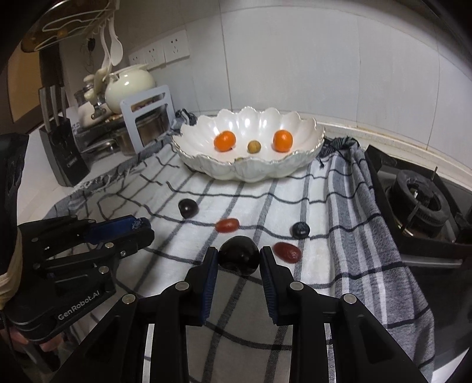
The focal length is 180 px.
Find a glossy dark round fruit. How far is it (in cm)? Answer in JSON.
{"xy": [238, 254], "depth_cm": 10.8}
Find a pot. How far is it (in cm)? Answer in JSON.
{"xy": [130, 80], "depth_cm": 33.6}
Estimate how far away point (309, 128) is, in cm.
33.3
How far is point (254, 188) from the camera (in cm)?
28.3
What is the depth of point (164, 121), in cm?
48.8
